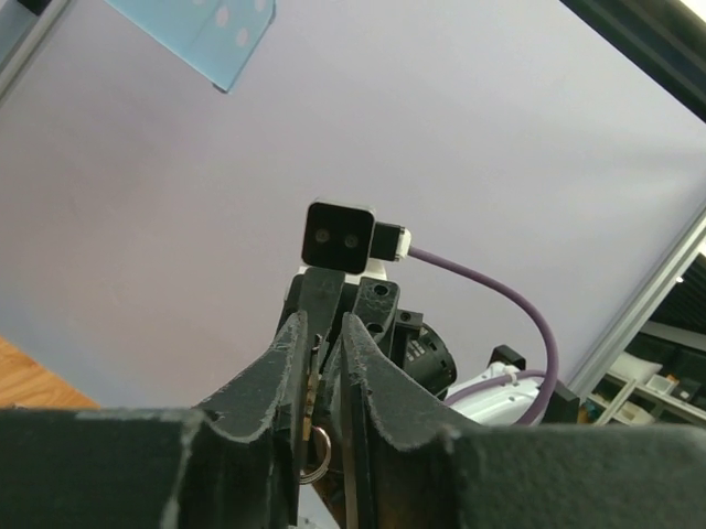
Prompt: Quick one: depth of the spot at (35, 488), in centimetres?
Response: Approximately 3.0 centimetres

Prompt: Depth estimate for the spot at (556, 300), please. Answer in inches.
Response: Approximately 31.2 inches

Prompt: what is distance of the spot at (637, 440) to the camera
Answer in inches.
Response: Approximately 1.4 inches

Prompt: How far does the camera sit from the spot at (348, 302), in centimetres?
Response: Approximately 25.9 centimetres

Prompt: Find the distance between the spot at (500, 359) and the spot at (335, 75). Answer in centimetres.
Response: Approximately 49.6 centimetres

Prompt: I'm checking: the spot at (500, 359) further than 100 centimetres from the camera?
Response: No

